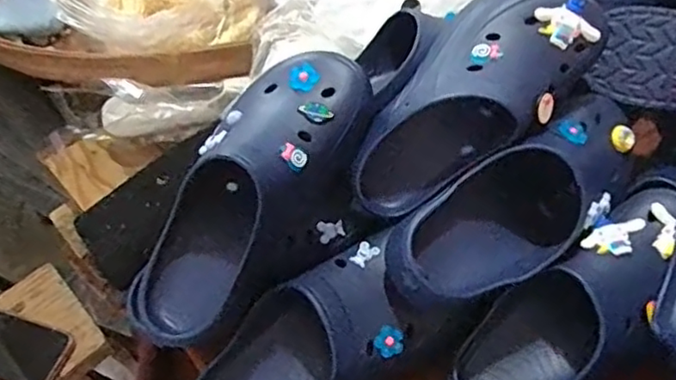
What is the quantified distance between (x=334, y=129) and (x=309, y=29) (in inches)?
7.46

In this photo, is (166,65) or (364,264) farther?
(166,65)

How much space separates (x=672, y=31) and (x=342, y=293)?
39.1 cm

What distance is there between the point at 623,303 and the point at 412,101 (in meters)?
0.24

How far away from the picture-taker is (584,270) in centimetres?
51.0

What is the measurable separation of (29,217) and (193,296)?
4.638 feet

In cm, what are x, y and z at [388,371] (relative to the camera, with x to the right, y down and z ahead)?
(4.6, 16.5, 56.3)

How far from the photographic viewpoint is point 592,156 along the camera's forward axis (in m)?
0.55

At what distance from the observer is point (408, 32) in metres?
0.60

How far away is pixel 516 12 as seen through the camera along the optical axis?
1.745 feet

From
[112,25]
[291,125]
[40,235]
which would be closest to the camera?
[291,125]

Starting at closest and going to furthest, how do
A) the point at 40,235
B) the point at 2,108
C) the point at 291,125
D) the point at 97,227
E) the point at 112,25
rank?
1. the point at 291,125
2. the point at 97,227
3. the point at 112,25
4. the point at 2,108
5. the point at 40,235

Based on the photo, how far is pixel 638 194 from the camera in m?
0.56

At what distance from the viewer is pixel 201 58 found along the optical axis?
0.73m

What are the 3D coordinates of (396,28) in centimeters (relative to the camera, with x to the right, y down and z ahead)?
(5.9, -16.4, 63.3)

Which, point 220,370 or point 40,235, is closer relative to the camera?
point 220,370

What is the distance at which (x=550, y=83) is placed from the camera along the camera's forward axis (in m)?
0.53

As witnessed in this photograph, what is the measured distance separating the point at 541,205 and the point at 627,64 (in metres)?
0.16

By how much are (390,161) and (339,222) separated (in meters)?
0.08

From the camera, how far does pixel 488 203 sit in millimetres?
583

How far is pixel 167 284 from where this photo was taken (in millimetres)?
530

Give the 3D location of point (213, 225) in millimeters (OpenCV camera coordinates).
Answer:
(-112, 32, 561)

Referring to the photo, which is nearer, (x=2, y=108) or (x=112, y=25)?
(x=112, y=25)
